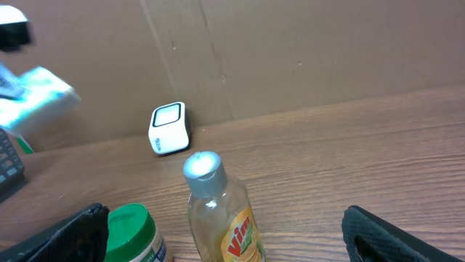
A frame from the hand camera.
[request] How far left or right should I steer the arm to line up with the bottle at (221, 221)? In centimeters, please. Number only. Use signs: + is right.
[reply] -0.7
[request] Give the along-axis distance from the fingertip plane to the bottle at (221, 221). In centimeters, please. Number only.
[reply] 6.7
